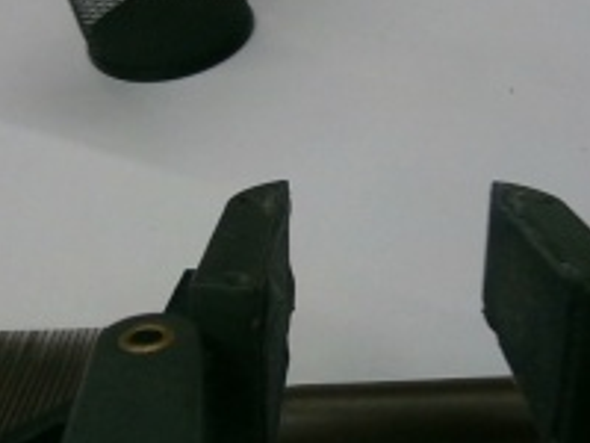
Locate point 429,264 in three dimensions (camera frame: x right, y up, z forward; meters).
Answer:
(0.043, -0.014, 0.205)

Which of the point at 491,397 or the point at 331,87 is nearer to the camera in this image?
the point at 491,397

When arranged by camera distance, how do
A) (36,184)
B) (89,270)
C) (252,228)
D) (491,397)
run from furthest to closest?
(36,184) > (89,270) > (491,397) > (252,228)

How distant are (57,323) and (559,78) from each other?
21.5cm

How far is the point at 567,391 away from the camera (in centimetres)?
7.5

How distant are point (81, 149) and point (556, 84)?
0.651 ft

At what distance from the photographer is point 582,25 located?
0.287 meters

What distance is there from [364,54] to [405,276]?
0.420 ft

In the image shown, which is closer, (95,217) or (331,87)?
(95,217)

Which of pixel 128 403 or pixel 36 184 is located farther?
pixel 36 184

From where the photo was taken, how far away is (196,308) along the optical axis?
75mm

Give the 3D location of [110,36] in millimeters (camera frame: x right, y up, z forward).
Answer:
(-81, 81, 284)

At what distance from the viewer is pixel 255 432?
0.254 ft

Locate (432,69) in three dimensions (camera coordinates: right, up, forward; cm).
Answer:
(6.1, 6.7, 27.7)

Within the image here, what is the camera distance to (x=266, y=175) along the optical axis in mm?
244

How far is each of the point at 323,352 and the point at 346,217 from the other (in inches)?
2.12

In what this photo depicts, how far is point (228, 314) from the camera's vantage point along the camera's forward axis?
0.075m

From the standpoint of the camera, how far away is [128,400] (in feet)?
0.206

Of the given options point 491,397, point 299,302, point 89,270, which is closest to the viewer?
point 491,397

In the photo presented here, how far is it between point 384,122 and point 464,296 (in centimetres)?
8.9

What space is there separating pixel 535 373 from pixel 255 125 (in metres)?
0.197

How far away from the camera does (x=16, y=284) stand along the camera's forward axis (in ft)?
0.728

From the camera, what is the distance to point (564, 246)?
7.9 cm
